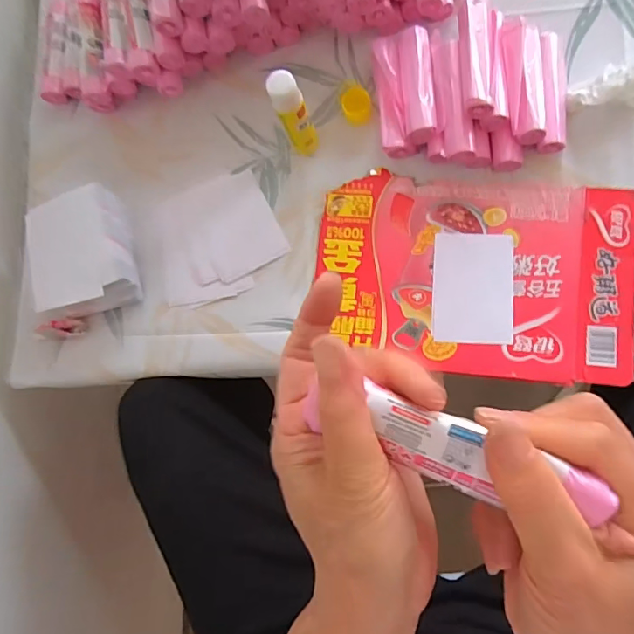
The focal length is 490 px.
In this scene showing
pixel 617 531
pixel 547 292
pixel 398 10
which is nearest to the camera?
pixel 617 531

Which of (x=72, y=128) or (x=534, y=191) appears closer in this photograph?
(x=534, y=191)

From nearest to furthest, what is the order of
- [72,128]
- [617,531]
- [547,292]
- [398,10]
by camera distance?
[617,531] → [547,292] → [398,10] → [72,128]

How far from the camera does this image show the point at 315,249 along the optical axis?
534 mm

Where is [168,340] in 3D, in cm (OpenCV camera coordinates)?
(-15.7, 2.5, 54.8)

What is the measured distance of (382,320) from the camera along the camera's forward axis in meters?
0.508

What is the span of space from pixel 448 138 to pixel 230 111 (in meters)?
0.249

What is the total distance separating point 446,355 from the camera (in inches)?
19.25

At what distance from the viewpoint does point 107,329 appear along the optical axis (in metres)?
0.562

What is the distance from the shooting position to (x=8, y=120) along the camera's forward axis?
593 millimetres

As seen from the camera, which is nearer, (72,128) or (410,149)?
(410,149)

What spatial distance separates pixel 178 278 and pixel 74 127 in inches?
8.79

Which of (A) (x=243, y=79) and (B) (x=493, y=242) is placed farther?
(A) (x=243, y=79)

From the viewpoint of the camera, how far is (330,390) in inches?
7.24

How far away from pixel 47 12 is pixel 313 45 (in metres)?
0.310

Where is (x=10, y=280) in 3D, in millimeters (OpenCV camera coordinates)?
(-345, -40, 598)

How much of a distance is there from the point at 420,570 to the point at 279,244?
0.398 metres

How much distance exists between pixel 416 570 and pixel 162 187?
1.639 ft

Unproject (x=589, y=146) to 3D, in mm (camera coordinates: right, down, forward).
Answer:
(282, -176, 491)

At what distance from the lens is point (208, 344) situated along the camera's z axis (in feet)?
1.775

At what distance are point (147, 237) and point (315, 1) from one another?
30.0 cm

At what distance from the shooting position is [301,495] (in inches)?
7.95

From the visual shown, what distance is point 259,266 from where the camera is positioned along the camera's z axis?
0.544 metres
